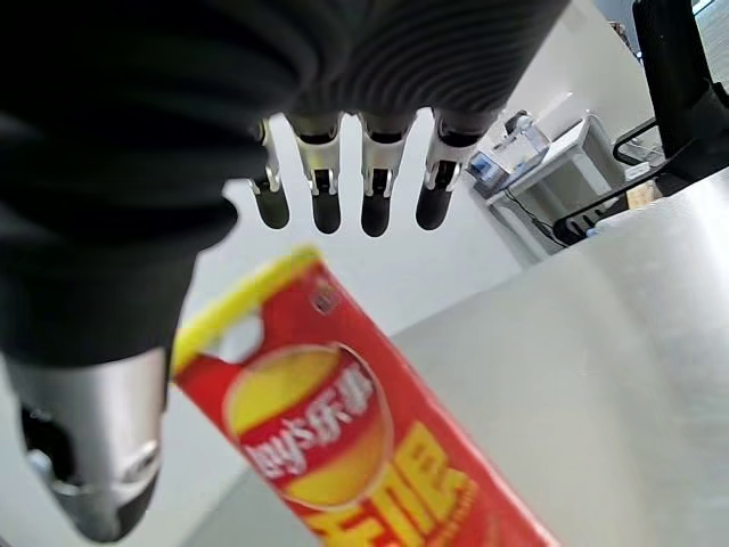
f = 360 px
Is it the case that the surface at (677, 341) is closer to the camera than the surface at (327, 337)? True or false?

False

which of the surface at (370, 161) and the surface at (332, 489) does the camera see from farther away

surface at (370, 161)

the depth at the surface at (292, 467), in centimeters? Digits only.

11.2

